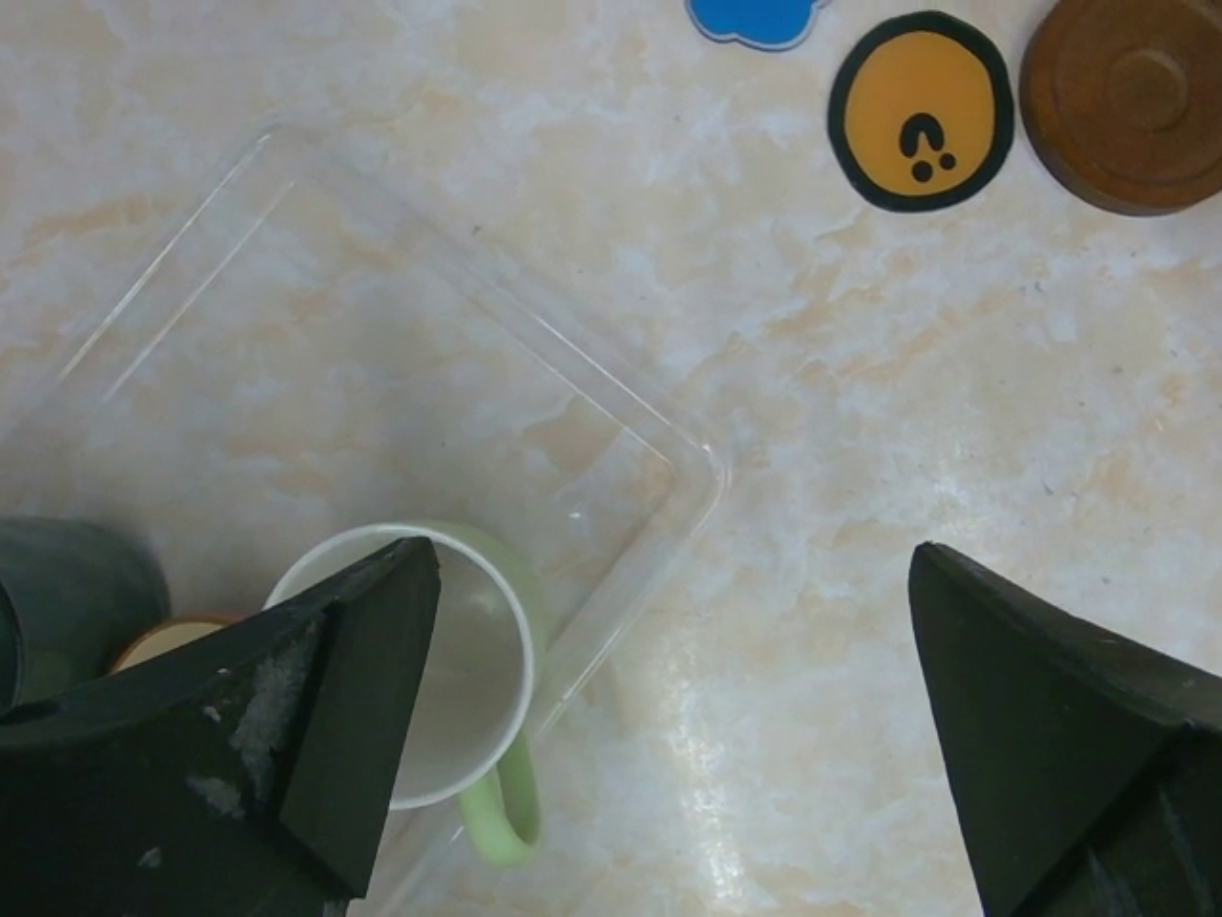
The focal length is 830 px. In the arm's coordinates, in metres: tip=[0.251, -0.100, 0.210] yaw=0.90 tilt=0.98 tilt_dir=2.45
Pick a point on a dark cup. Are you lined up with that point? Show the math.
Dark cup: at (8, 577)
Where the gripper would land if it went straight down: (647, 555)
Offset right in the image ≈ -0.197 m
Offset up in the image ≈ -0.008 m
Image right, in the arm's axes = (cos(yaw), sin(yaw)) = (cos(0.90), sin(0.90)) = (0.622, 0.783)
Image up, in the arm's axes = (-sin(yaw), cos(yaw)) = (-0.783, 0.622)
Move = offset right × image right + offset up × image up = -0.197 × (0.622, 0.783) + (-0.008) × (-0.783, 0.622) = (-0.116, -0.159) m
Target = tip + move = (0.251, -0.100) + (-0.116, -0.159) = (0.135, -0.259) m
Length of the move = √((-0.116)² + (-0.159)²) = 0.197 m
Lined up (within 0.02 m)? 0.197 ≥ 0.02, so no
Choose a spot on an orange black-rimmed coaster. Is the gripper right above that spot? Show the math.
Orange black-rimmed coaster: at (919, 106)
Where the gripper would land if it went straight down: (647, 555)
Offset right in the image ≈ 0.118 m
Offset up in the image ≈ 0.196 m
Image right, in the arm's axes = (cos(yaw), sin(yaw)) = (cos(0.90), sin(0.90)) = (0.622, 0.783)
Image up, in the arm's axes = (-sin(yaw), cos(yaw)) = (-0.783, 0.622)
Move = offset right × image right + offset up × image up = 0.118 × (0.622, 0.783) + 0.196 × (-0.783, 0.622) = (-0.080, 0.214) m
Target = tip + move = (0.251, -0.100) + (-0.080, 0.214) = (0.171, 0.114) m
Length of the move = √((-0.080)² + 0.214²) = 0.228 m
Lined up (within 0.02 m)? 0.228 ≥ 0.02, so no
